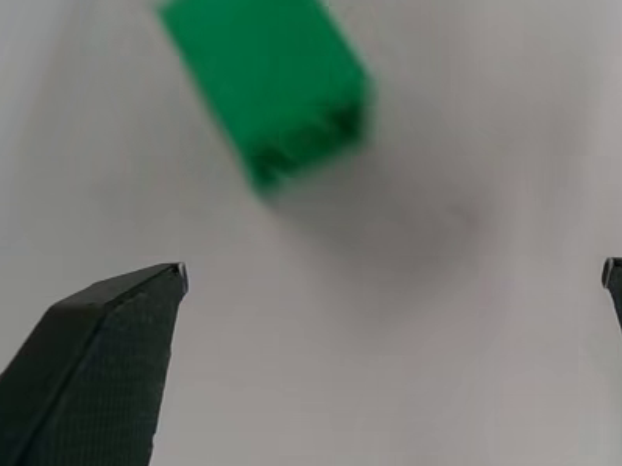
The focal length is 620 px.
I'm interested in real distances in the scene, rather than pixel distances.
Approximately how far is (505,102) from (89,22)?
0.360 feet

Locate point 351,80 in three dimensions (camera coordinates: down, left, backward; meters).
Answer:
(-0.032, -0.008, -0.126)

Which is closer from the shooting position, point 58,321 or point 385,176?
point 58,321

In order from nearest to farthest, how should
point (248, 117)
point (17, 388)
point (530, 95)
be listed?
point (17, 388) → point (248, 117) → point (530, 95)

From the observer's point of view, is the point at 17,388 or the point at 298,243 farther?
the point at 298,243

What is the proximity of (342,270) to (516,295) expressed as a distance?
42mm

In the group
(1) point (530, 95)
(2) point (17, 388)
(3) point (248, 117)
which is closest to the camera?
(2) point (17, 388)

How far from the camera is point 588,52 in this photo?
0.159m

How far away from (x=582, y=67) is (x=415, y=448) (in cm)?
10.7

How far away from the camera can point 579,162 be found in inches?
5.98

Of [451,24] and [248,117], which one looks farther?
[451,24]

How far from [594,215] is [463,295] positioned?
0.040 metres

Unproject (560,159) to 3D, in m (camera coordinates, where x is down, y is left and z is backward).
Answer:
(-0.019, -0.064, -0.152)

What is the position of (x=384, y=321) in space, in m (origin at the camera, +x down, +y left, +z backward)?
(0.020, -0.017, -0.143)

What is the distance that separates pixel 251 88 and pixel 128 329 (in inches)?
2.44

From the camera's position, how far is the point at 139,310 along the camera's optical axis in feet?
0.282

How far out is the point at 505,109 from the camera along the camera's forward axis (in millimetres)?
156

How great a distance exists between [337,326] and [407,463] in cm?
3.4

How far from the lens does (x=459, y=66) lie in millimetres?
159

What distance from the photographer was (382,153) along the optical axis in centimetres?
15.4

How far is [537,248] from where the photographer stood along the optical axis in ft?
0.479

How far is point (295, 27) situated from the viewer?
12.8 cm

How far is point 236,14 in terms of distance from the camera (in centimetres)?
13.0
